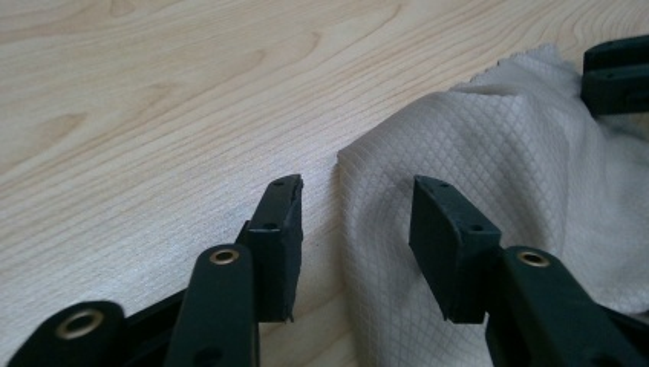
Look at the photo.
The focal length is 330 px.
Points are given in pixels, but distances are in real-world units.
Please determine how far apart point [534, 239] and point [446, 32] are. No need to be exact.
15 cm

How much distance separates the camera from point [357, 237]? No need to be exact.
12 cm

In this picture, how far from the camera is point [259, 23]? No need to be exact.
17 cm

Which sits closer to the camera, point [455, 315] or point [446, 32], in this frame?
point [455, 315]

